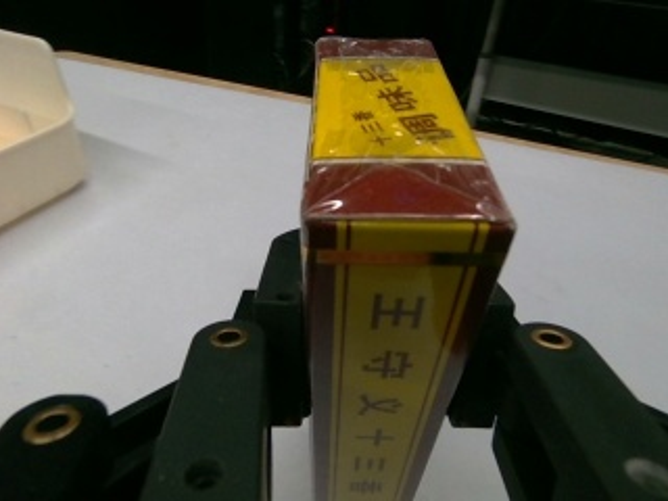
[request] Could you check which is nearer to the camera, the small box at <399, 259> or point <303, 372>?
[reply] the small box at <399, 259>
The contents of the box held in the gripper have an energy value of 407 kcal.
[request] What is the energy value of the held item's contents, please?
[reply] 407 kcal.
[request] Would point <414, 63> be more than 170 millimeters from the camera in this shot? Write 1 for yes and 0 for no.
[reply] 0
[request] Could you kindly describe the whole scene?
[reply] A dark gripper holds a tall maroon and yellow box with Chinese characters above a pale tabletop. Part of a cream-coloured container is visible at the left edge, and the background is dark.
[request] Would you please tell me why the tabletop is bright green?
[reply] It isn't green; it's whitish-grey.
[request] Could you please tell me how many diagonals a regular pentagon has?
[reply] A regular pentagon has five diagonals.
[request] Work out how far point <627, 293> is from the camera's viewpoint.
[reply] 254 millimeters
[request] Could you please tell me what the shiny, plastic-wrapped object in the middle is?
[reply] It is a packaged box with Chinese writing on it, apparently a seasoning product.
